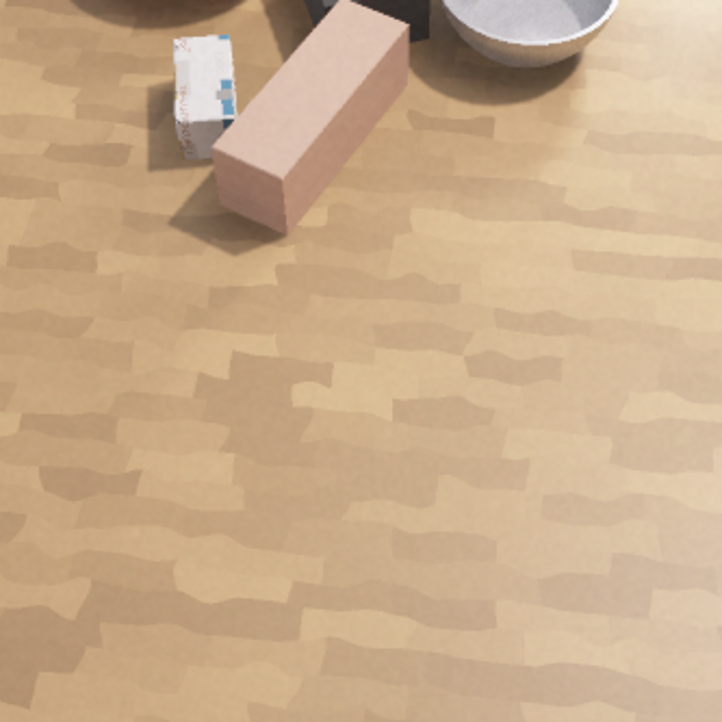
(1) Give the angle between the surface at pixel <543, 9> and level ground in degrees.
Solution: 0
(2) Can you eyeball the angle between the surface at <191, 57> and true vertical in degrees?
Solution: 90
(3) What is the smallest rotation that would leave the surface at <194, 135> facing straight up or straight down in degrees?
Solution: 90
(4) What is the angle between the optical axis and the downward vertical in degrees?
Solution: 33
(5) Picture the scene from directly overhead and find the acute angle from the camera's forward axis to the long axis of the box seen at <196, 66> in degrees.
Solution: 4
